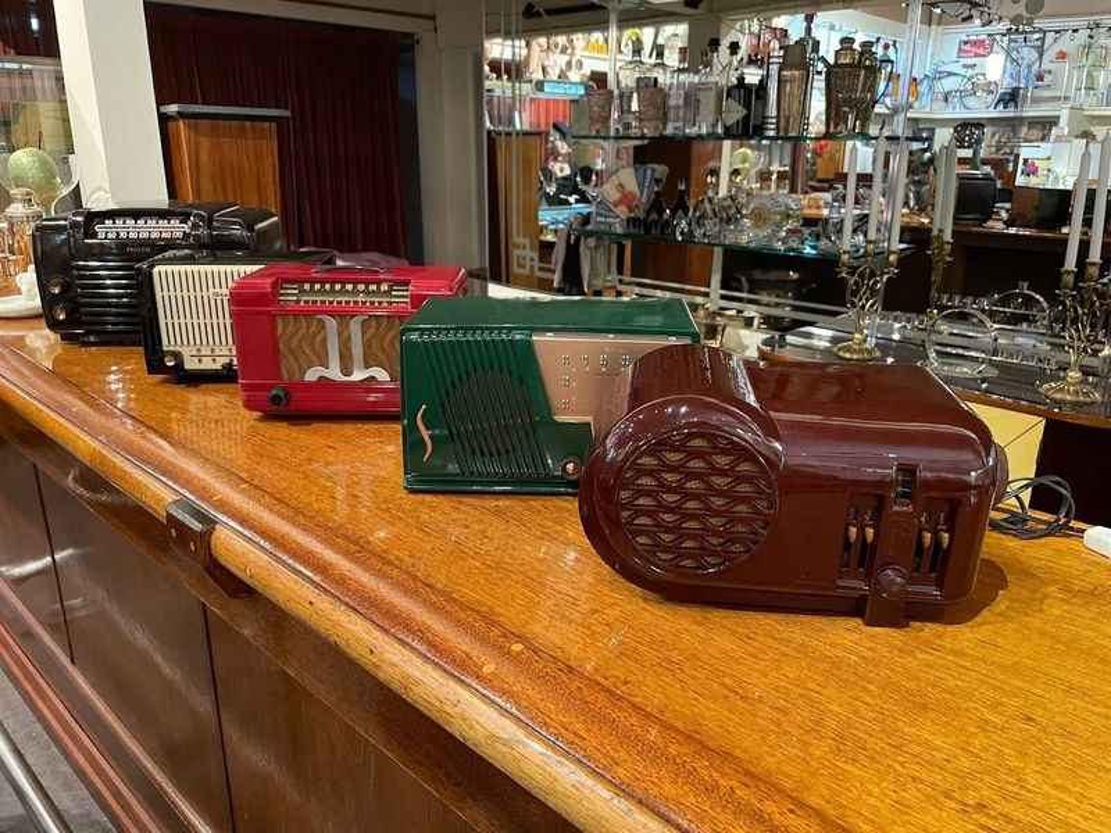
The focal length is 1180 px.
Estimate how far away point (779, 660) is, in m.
0.81
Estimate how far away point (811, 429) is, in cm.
82.0
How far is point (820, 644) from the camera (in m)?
0.82
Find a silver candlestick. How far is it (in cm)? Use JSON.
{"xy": [1079, 333], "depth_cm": 188.7}
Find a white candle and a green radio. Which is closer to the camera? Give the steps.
White candle: pixel (1078, 210), depth ≈ 180.1 cm
Green radio: pixel (518, 386), depth ≈ 96.2 cm
Comparison: 96.2 < 180.1
Closer to the camera: green radio
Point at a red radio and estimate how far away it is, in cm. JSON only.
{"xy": [328, 335], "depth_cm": 111.8}
